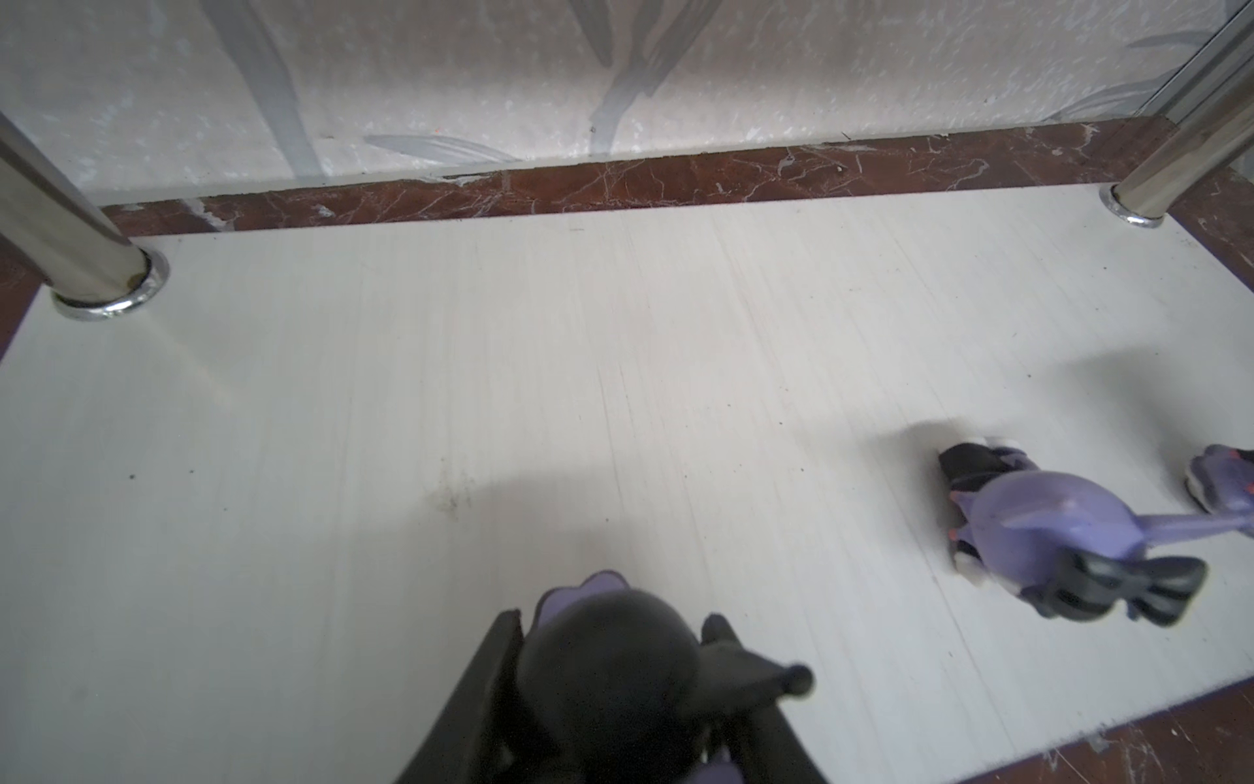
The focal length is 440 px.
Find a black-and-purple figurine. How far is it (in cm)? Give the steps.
Position in the image: (1051, 532)
Endpoints: (1064, 617), (1099, 485)
Size in pixels = sqrt((1099 - 1064)**2 + (617 - 485)**2) = 137 px
True size ~ 3.2 cm
Depth = focal length * true size / size in pixels = 440 * 3.2 / 137 = 10.3 cm
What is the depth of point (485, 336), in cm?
15.6
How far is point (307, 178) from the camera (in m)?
0.295
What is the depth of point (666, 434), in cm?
14.5
